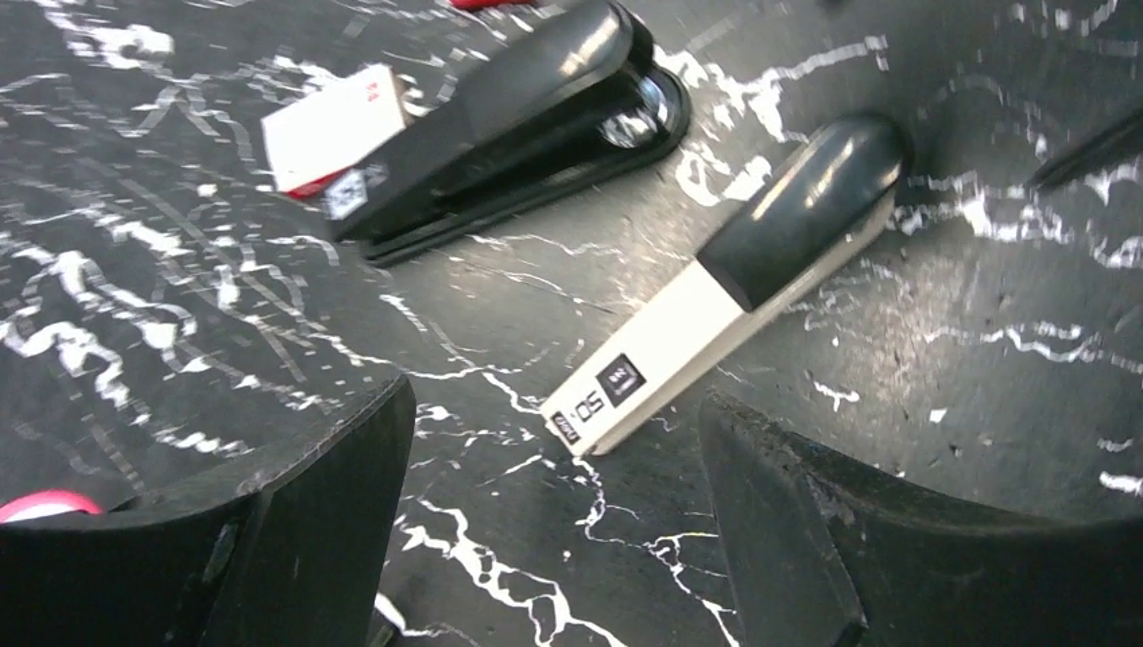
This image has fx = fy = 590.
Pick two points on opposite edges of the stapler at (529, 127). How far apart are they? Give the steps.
Physical span ≈ 14.1 cm
Edge pixels: (330, 233), (652, 63)
Span in the image = √((652 - 330)² + (233 - 63)²) = 364 px
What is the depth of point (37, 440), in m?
0.325
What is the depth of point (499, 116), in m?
0.191
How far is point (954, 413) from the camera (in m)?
0.208
